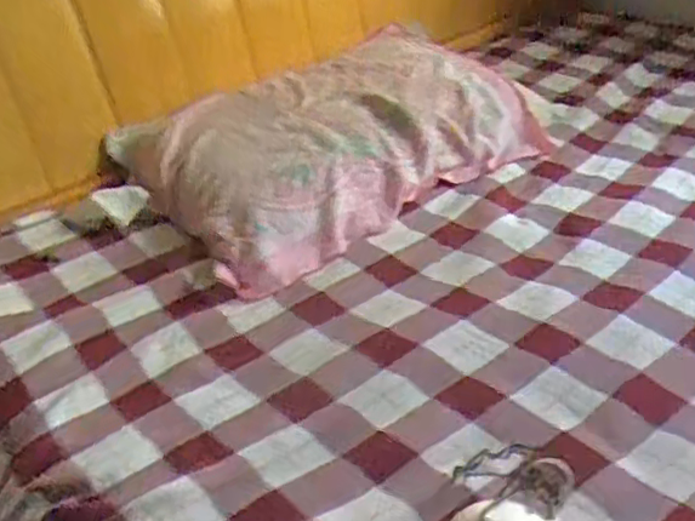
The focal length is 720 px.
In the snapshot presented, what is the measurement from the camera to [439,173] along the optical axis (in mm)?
1024

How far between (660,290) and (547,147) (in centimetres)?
35.0

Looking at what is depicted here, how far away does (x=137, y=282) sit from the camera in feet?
3.043

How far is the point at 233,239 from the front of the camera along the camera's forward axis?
3.005 ft

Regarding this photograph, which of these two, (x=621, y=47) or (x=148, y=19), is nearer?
(x=148, y=19)

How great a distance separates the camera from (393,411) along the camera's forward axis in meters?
0.710

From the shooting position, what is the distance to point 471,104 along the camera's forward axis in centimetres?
112.4

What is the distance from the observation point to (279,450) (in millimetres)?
665

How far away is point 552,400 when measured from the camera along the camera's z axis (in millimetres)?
689

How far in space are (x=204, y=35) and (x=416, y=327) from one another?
0.689 m

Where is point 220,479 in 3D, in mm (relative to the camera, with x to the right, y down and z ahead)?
(-113, 195, 644)

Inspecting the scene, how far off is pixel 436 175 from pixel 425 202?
0.140 ft

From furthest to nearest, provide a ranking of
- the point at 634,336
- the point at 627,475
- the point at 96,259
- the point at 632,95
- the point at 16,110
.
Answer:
1. the point at 632,95
2. the point at 16,110
3. the point at 96,259
4. the point at 634,336
5. the point at 627,475

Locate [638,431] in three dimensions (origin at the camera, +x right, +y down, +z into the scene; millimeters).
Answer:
(260, 153, 646)

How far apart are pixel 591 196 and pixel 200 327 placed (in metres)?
0.551

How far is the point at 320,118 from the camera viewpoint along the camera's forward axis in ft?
3.606

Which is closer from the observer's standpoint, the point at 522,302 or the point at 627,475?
the point at 627,475

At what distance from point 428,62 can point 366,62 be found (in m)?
0.098

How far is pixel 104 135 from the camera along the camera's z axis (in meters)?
1.091

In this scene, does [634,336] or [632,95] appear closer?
[634,336]

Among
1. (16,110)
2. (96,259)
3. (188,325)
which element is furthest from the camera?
(16,110)

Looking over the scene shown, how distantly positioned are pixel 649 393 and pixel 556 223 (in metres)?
0.327

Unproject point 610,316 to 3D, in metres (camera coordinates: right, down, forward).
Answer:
(0.279, 0.060, 0.766)
